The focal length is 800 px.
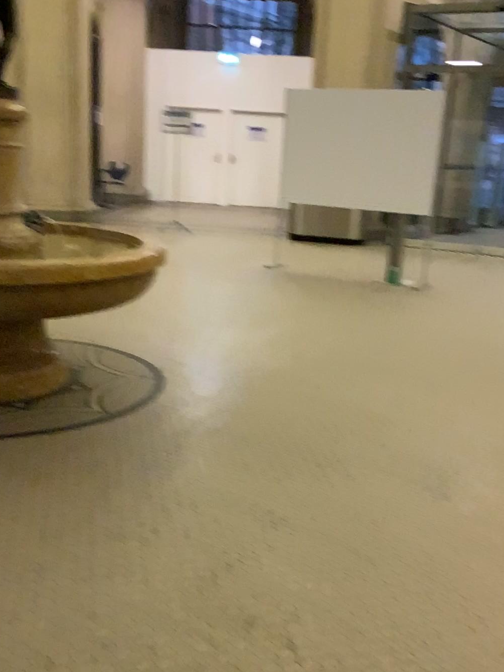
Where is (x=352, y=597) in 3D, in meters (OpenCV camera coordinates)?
(0.32, 0.83, 2.49)

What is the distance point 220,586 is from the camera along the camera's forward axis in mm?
2511

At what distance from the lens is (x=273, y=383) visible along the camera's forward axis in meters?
4.69

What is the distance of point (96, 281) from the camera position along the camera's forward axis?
381 cm

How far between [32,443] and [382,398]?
6.47 ft

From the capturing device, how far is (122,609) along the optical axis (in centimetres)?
235

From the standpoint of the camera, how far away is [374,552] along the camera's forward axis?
2781mm

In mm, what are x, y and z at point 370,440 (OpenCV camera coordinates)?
(584, 510, 3902)

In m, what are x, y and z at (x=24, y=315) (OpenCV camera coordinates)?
(-1.06, -0.09, 3.75)

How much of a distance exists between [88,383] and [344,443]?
1.52 metres

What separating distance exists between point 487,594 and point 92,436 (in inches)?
78.5

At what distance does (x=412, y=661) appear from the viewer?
7.15 ft

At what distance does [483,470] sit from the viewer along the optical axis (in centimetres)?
361

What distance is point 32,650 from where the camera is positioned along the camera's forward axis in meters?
2.14

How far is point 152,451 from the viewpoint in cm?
363
